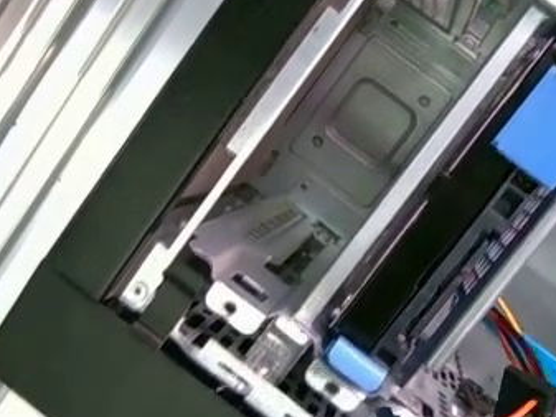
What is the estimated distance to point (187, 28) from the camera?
0.343 meters

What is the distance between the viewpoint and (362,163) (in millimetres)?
326

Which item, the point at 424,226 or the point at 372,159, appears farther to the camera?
the point at 372,159

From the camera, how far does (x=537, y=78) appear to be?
165mm

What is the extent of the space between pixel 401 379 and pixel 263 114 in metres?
0.086

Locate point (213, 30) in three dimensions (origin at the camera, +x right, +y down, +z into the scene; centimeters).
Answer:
(-1.5, -4.4, 16.1)

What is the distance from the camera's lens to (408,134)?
320mm

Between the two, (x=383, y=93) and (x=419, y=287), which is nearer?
(x=419, y=287)

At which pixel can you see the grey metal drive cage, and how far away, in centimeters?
[322, 160], 33.0 centimeters

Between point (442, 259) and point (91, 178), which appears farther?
point (91, 178)

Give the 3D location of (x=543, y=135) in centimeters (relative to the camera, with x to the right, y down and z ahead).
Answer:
(6.9, -1.9, 16.3)

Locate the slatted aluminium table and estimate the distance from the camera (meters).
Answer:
(25, 160), 0.372 meters

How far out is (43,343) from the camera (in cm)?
18.1

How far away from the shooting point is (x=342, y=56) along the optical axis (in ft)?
1.056

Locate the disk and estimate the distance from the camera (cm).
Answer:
(461, 259), 17.5 cm

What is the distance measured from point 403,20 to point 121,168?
195 millimetres

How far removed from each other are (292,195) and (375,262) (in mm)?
156

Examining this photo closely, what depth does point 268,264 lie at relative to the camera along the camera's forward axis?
0.222 metres

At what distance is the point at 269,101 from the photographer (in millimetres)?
167

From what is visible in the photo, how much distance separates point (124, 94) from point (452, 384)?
22.2cm
